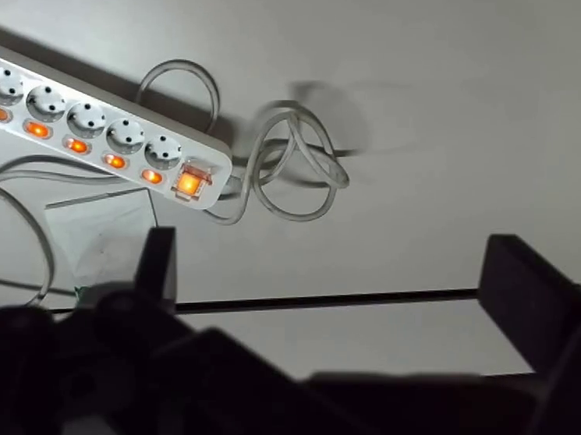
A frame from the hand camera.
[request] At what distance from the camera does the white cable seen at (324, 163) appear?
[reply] 67.7 centimeters.
